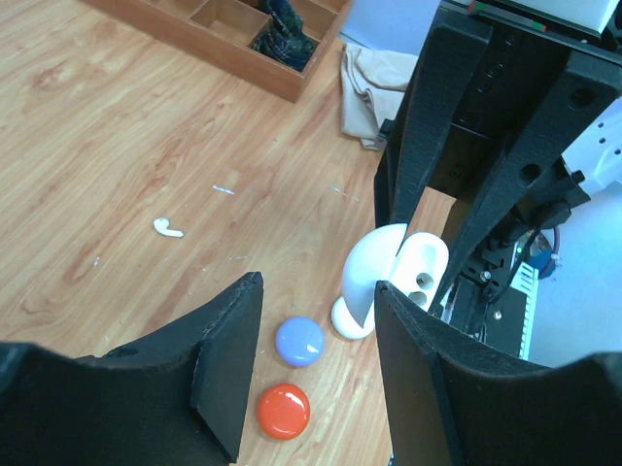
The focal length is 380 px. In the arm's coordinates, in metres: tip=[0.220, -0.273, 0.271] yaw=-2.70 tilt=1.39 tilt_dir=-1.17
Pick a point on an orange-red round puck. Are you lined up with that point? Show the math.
Orange-red round puck: pixel (284, 412)
Where the gripper would land if lowered vertically: (255, 381)
Offset right in the picture ≈ 0.027 m
Offset up in the picture ≈ -0.028 m
Picture right, in the arm's axes = (cos(yaw), sin(yaw)) = (cos(-2.70), sin(-2.70)) = (-0.904, -0.427)
Picture up, in the arm's axes = (-sin(yaw), cos(yaw)) = (0.427, -0.904)
Move = offset right * picture right + offset up * picture up = 0.027 * (-0.904, -0.427) + (-0.028) * (0.427, -0.904) = (-0.036, 0.014) m
Goal = tip + move = (0.220, -0.273) + (-0.036, 0.014) = (0.184, -0.259) m
Distance to move = sqrt((-0.036)^2 + 0.014^2) = 0.039 m
Lined up (within 0.02 m)? 0.039 >= 0.02, so no
